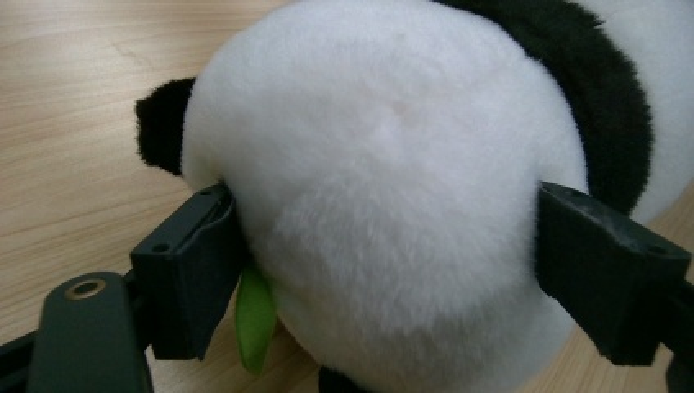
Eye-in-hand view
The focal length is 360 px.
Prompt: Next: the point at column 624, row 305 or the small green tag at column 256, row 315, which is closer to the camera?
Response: the point at column 624, row 305

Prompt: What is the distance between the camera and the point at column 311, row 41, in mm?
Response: approx. 93 millimeters

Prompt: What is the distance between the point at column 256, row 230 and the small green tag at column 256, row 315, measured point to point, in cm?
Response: approx. 2.3 centimeters

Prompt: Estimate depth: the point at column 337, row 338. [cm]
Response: approx. 9.9 centimeters

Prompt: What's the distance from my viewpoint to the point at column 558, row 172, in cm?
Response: approx. 9.4 centimeters

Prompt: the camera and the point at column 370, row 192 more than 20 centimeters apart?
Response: no

